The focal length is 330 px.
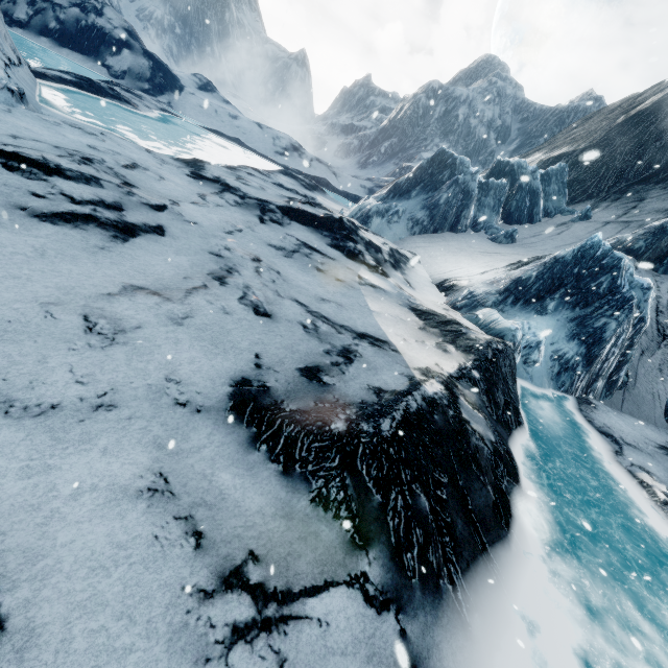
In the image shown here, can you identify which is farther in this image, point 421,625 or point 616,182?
point 616,182

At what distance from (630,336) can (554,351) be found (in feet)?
13.8

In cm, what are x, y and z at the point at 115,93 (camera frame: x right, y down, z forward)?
(-1623, -1786, 2480)

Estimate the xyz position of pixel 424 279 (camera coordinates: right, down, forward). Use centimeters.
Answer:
(505, -306, 1867)

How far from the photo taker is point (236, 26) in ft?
261

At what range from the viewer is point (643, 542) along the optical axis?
7.81 metres

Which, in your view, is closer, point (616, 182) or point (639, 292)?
point (639, 292)

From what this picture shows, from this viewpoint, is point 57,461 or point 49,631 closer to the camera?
point 49,631

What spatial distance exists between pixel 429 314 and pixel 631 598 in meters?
8.27

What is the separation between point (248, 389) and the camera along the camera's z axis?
17.4 feet

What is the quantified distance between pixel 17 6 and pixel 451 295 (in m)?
49.3

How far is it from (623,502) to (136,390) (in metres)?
11.8

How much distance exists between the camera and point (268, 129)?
140 feet

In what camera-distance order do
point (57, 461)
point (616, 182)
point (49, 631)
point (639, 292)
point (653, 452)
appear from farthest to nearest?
1. point (616, 182)
2. point (639, 292)
3. point (653, 452)
4. point (57, 461)
5. point (49, 631)

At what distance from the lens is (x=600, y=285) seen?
15.8m

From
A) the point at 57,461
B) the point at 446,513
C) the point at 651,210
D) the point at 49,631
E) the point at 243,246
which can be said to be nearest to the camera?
the point at 49,631

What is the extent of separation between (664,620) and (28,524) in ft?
32.5

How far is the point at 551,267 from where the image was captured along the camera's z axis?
1617cm

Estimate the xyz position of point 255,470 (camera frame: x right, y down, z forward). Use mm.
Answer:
(-1052, 1818, 4457)

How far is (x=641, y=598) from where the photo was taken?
6.29 m

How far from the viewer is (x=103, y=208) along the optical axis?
804 centimetres

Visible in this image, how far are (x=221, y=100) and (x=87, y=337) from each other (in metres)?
50.2

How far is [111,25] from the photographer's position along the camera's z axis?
35125 millimetres
